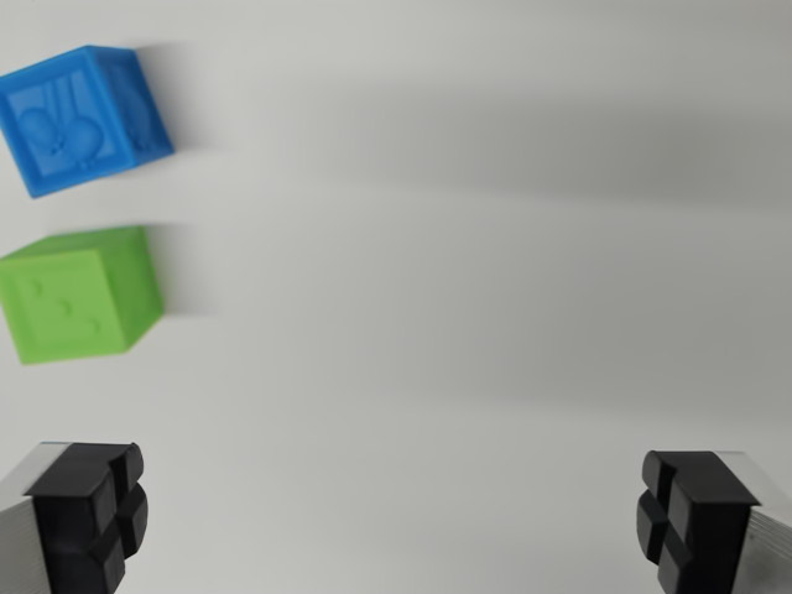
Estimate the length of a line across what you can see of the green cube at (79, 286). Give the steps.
True size ≈ 6.4 cm
Edge pixels: (73, 234), (87, 355)
Size in pixels = √((87 - 73)² + (355 - 234)²) = 122 px
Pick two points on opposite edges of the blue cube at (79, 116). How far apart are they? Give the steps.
True size ≈ 6.8 cm
Edge pixels: (9, 143), (148, 92)
Size in pixels = √((148 - 9)² + (143 - 92)²) = 148 px
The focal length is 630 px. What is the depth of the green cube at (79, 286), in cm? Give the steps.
Distance = focal length · true size / size in pixels = 630 · 6.4 / 122 = 33.0 cm
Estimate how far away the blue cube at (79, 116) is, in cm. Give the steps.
Distance = focal length · true size / size in pixels = 630 · 6.8 / 148 = 28.9 cm
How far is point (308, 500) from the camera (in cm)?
40.1
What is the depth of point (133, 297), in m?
0.324
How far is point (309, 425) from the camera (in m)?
0.384
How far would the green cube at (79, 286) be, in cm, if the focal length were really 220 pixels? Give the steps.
Distance = focal length · true size / size in pixels = 220 · 6.4 / 122 = 11.5 cm
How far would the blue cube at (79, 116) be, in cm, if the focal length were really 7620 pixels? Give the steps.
Distance = focal length · true size / size in pixels = 7620 · 6.8 / 148 = 350.1 cm
